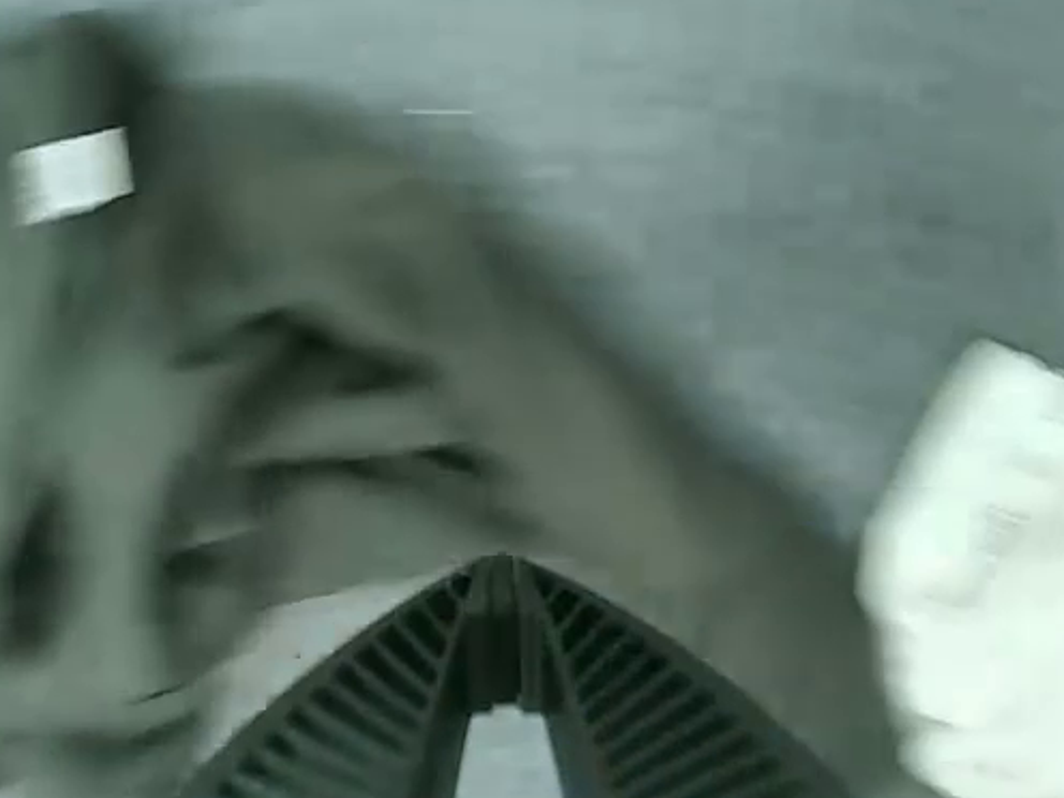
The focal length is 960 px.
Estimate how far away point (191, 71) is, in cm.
24.0
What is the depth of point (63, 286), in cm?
20.1
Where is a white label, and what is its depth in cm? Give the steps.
Pixel: (67, 176)
Edge pixels: (64, 139), (80, 213)
Span in pixels = √((80 − 64)² + (213 − 139)²) = 76 px
Actual span ≈ 1.5 cm
Depth = focal length × actual span / span in pixels = 960 × 1.5 / 76 = 18.9 cm
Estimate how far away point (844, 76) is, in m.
0.23
